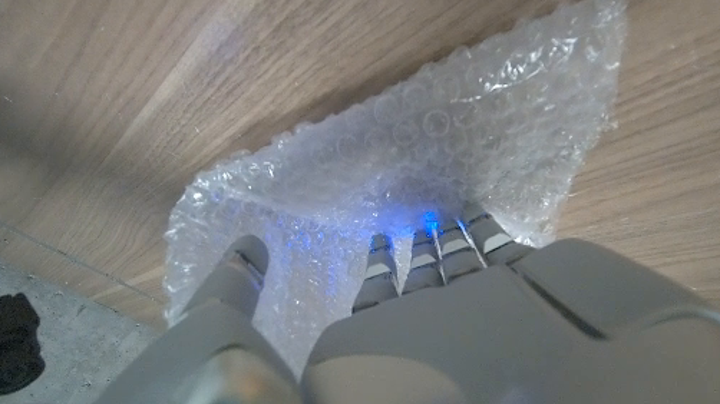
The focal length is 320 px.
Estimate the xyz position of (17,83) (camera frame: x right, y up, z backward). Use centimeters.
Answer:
(-19.5, 6.2, -19.8)

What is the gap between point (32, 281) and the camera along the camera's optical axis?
0.505 meters

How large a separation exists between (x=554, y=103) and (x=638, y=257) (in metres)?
0.110

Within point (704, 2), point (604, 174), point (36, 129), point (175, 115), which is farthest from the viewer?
point (36, 129)

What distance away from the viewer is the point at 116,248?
0.329 metres

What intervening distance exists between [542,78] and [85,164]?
287 millimetres

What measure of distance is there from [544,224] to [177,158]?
208mm

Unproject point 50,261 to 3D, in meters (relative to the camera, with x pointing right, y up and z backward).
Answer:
(-0.377, -0.068, -0.414)

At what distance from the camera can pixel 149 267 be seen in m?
0.345

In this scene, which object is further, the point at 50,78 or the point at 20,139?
the point at 20,139

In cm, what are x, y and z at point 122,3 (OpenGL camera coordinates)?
(-9.9, 7.7, -14.3)

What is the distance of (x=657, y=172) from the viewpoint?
0.126m

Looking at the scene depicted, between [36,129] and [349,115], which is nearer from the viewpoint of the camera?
[349,115]

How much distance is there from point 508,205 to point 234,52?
0.437ft

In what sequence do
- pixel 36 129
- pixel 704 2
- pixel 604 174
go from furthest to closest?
pixel 36 129 > pixel 604 174 > pixel 704 2

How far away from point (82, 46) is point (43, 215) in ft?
0.782

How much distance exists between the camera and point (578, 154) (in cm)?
11.8

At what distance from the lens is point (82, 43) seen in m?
0.164

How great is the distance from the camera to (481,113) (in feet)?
0.379

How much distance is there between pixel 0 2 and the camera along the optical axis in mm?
160

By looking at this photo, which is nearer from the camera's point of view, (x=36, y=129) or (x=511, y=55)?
(x=511, y=55)

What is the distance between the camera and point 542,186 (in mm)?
127

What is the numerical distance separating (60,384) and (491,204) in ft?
2.681
